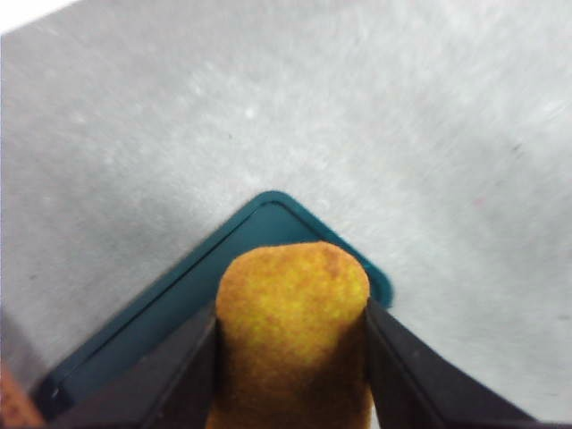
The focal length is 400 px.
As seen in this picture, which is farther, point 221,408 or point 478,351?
point 478,351

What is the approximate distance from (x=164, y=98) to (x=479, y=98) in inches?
15.07

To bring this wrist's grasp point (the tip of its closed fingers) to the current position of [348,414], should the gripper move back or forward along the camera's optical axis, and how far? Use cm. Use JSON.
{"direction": "back", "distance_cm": 2.2}

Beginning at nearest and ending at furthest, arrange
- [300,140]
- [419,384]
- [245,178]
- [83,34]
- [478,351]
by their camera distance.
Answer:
[419,384] → [478,351] → [245,178] → [300,140] → [83,34]

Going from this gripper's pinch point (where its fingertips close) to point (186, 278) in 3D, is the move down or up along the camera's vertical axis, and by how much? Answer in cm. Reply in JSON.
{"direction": "down", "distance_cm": 2.6}

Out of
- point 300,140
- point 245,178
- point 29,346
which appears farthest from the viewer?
point 300,140

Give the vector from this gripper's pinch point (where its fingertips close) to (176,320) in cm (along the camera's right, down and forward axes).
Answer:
(-9.8, 5.8, 21.5)

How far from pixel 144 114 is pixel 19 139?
12.3 centimetres

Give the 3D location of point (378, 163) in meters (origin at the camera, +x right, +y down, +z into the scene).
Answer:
(0.094, -0.057, 0.447)

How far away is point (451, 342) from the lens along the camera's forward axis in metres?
0.358

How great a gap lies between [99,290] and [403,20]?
51.8cm

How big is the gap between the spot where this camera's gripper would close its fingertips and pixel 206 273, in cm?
25.2

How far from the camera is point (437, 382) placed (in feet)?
0.254

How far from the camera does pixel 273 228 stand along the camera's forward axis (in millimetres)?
391

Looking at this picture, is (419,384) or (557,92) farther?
(557,92)

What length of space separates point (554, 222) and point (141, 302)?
0.419m

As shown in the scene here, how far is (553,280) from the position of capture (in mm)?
399

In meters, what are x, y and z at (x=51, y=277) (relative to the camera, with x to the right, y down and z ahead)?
(-0.205, 0.053, 0.347)

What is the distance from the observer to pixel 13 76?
1.467 feet

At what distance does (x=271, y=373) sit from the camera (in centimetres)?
9.8

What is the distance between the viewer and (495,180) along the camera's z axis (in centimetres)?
45.1

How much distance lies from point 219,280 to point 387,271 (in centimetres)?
15.7

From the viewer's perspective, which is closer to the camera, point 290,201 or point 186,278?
point 186,278

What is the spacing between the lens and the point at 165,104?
454mm

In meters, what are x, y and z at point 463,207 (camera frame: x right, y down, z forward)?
(0.180, -0.008, 0.430)

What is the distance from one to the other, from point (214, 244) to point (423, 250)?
0.660ft

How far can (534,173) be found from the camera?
463 mm
